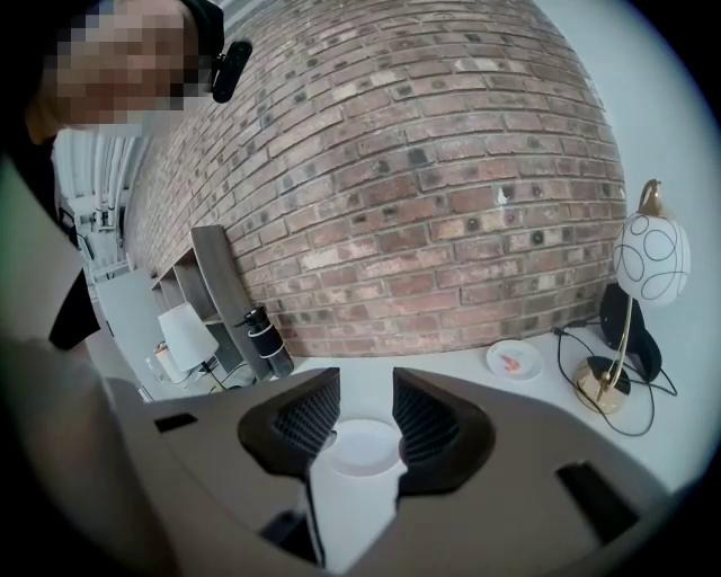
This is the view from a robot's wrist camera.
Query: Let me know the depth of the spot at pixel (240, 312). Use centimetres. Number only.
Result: 54.2
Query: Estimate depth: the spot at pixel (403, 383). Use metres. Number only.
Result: 0.086
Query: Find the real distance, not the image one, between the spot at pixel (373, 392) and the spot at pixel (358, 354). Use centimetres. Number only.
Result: 15.7
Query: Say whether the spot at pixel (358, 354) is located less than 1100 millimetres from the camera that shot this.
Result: Yep.
